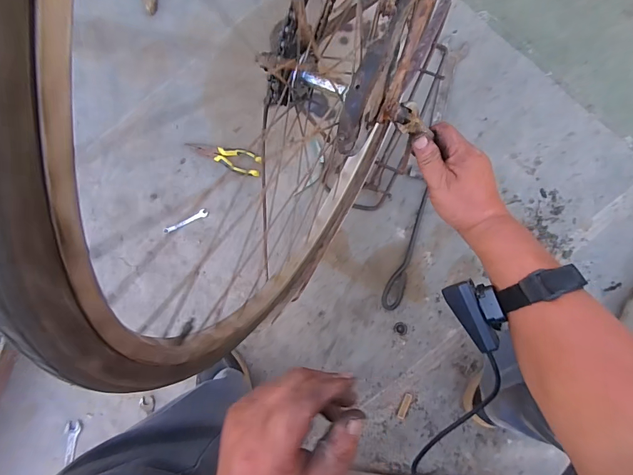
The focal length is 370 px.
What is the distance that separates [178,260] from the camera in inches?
32.41

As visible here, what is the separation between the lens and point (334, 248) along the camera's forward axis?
777 mm

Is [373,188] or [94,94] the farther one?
[94,94]

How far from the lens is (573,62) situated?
73.9 cm

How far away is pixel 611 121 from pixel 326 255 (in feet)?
2.071

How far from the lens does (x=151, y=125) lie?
2.808ft

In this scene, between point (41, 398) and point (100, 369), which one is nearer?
point (100, 369)

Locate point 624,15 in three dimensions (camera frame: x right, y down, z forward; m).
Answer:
(0.624, -0.449, 0.742)

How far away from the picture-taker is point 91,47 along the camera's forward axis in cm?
87.3

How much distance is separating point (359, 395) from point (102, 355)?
59.7 centimetres

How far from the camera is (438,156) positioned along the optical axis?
37.9 centimetres

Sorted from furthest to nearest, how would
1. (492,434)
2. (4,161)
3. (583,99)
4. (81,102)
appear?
(81,102), (583,99), (492,434), (4,161)

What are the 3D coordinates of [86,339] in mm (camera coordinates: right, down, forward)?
(-121, 53, 193)

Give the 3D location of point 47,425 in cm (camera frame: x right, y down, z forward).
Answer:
(-59.8, 41.7, 81.4)

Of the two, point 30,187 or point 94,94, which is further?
point 94,94

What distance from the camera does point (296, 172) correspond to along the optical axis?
0.782 m

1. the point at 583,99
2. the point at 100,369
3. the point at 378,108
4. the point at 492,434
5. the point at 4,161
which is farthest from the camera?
the point at 583,99

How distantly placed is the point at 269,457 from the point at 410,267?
1.892 ft

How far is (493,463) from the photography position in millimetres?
674

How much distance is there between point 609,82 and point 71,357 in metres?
0.970

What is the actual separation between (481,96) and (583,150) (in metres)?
0.228

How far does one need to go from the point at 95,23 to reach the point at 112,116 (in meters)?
0.227

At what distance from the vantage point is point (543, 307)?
309 mm
